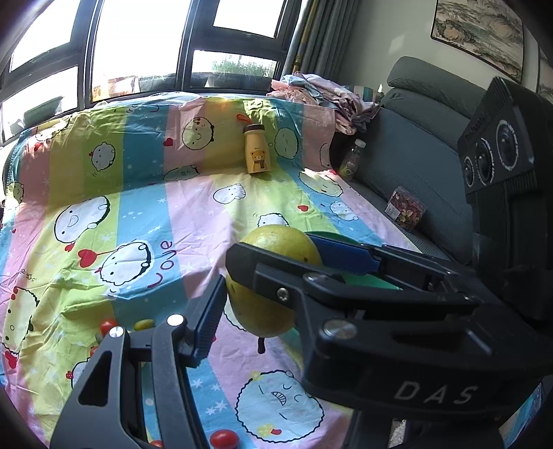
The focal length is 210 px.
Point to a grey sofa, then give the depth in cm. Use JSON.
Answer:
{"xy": [397, 162], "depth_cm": 66.4}

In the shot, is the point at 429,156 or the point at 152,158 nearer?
the point at 152,158

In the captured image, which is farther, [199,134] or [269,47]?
[269,47]

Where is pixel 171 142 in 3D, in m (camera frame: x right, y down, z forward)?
(-0.280, -0.221, 0.478)

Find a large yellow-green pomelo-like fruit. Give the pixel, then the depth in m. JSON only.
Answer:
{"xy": [276, 241], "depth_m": 0.106}

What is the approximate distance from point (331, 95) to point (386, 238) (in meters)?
0.578

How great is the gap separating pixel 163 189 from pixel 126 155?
6.24 inches

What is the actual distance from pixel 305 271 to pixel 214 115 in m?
0.585

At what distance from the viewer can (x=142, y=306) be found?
24.0cm

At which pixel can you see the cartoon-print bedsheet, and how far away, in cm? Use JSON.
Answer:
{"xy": [193, 214], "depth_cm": 40.6}

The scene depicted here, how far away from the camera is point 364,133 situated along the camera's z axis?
75.0cm

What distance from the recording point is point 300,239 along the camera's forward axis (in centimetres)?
11.2

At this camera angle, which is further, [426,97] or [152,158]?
[426,97]

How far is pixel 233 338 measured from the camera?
24.1cm

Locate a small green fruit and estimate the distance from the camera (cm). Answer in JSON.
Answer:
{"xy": [144, 323], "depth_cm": 22.5}

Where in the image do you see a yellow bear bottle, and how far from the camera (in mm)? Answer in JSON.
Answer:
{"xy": [255, 152], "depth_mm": 552}

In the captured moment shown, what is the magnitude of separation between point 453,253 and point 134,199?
96.3 centimetres

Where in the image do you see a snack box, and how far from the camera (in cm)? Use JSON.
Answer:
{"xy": [404, 209], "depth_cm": 59.1}

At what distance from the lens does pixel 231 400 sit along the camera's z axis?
0.188m

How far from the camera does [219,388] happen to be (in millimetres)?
199

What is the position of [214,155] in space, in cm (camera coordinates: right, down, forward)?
(-17.8, -19.8, 55.6)

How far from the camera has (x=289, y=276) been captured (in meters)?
0.075

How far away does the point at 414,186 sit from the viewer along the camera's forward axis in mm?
618
